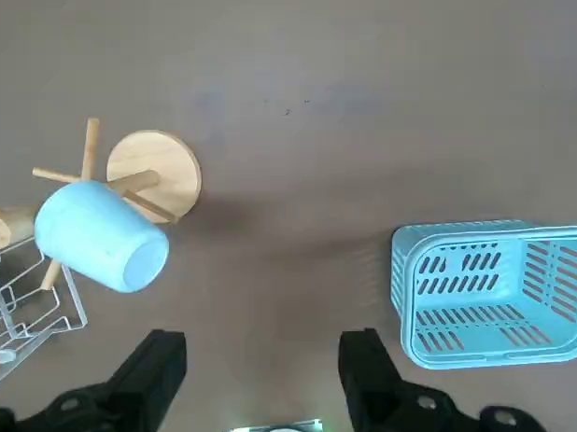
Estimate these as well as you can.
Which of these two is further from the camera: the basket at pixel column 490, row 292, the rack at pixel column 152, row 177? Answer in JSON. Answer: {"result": "basket"}
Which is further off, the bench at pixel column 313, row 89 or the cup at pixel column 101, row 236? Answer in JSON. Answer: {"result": "bench"}
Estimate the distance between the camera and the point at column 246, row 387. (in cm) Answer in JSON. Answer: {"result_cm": 68.8}
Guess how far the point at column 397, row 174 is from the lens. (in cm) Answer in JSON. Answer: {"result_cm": 60.0}
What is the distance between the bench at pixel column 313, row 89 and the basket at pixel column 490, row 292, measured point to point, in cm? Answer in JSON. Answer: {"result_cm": 48.0}
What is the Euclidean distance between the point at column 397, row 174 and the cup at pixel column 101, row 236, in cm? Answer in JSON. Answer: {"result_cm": 46.8}
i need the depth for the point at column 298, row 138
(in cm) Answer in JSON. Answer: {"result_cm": 58.2}
